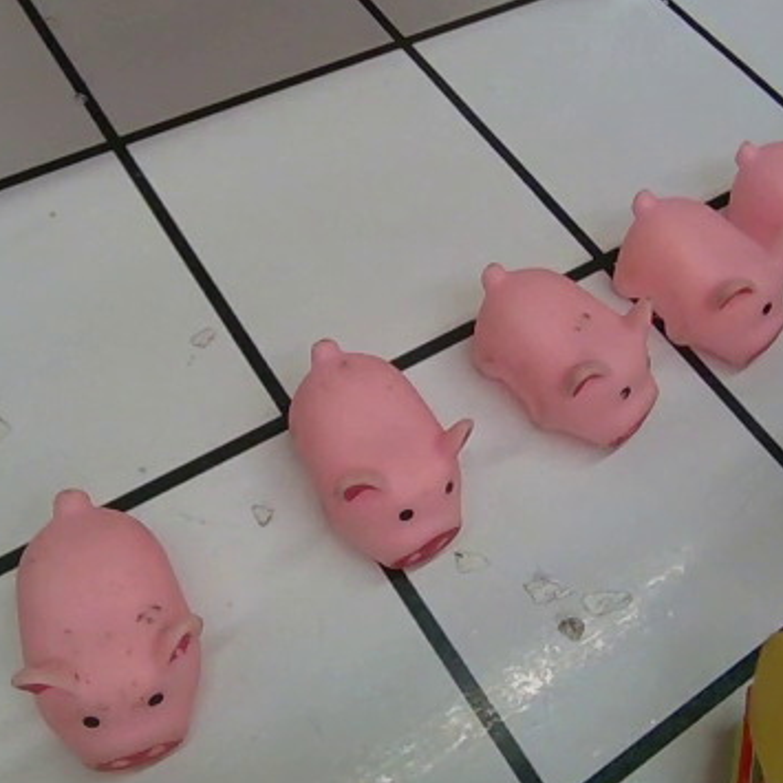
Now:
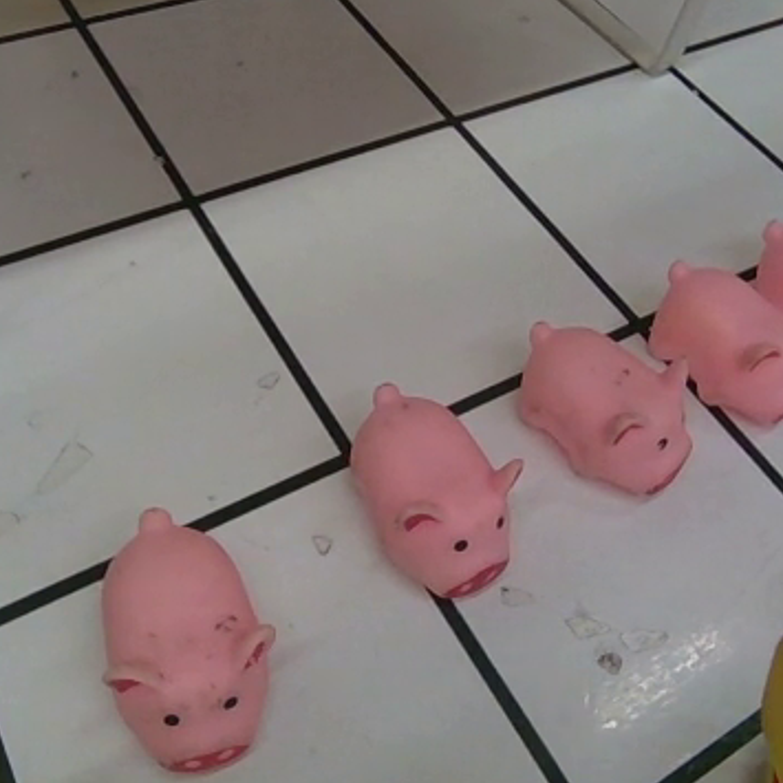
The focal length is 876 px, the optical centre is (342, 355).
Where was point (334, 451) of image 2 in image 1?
[274, 412]
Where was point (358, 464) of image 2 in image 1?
[296, 429]
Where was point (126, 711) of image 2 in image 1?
[46, 710]
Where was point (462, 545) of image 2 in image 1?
[407, 515]
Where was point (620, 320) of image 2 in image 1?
[583, 256]
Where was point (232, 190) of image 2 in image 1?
[162, 129]
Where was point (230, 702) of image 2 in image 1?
[155, 699]
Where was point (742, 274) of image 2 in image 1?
[712, 202]
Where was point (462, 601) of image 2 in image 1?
[412, 570]
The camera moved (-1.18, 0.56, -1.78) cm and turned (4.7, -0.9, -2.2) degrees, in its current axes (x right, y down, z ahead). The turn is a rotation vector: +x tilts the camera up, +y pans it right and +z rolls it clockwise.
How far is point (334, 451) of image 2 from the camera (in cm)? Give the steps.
In image 1: (274, 412)
Lens distortion: small
Corrected for the turn = (274, 412) rotated by (-4.7, 0.9, 2.2) degrees = (284, 482)
Shift in x = 284 - 334 = -50 px
Pixels from centre = 284 - 342 = -58 px
Depth = (focal length · move right - pixels from centre · move ahead) / shift = (876 · (-1.18) - (-58) · (-1.78)) / (-50) = (-1033.68 - 103.24) / (-50) = -1136.92 / (-50) = 22.7 cm
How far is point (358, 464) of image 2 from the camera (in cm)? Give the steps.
In image 1: (296, 429)
Lens distortion: small
Corrected for the turn = (296, 429) rotated by (-4.7, 0.9, 2.2) degrees = (305, 500)
Shift in x = 305 - 358 = -53 px
Pixels from centre = 305 - 342 = -37 px
Depth = (focal length · move right - pixels from centre · move ahead) / shift = (876 · (-1.18) - (-37) · (-1.78)) / (-53) = (-1033.68 - 65.86) / (-53) = -1099.54 / (-53) = 20.7 cm
